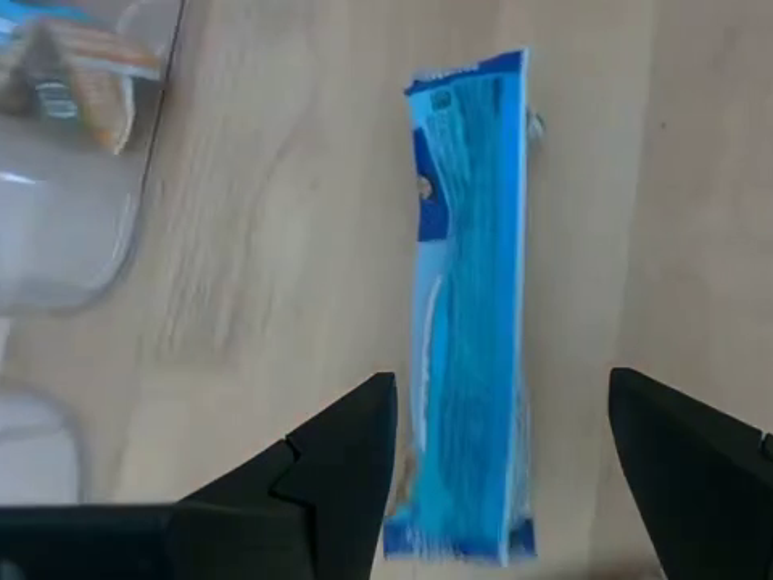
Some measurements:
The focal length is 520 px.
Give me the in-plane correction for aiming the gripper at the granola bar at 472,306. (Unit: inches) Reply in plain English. The gripper is lined up with the granola bar at 472,306 once it moves 0.2 inches to the left and 0.3 inches up.
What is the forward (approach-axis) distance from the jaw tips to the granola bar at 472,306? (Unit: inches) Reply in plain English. Along the tool axis, the granola bar at 472,306 sits beyond the tool tip by 1.1 inches.
